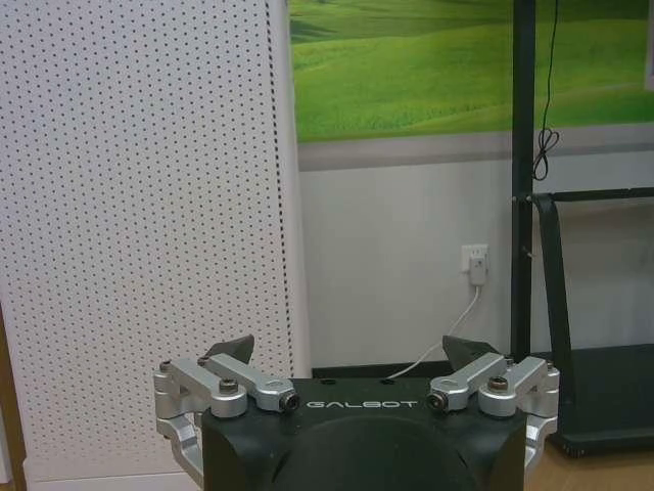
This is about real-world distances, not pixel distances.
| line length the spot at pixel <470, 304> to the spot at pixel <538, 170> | 46.3 cm. |
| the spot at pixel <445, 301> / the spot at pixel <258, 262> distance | 76.2 cm. |
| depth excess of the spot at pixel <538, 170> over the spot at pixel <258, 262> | 50.8 cm. |
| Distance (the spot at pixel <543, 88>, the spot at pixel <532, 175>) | 31.3 cm. |
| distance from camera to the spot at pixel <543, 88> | 119.5 cm. |
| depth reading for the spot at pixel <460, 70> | 118.5 cm. |
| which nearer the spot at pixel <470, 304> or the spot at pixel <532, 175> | The spot at pixel <532, 175>. |
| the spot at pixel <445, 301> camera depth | 128.5 cm. |
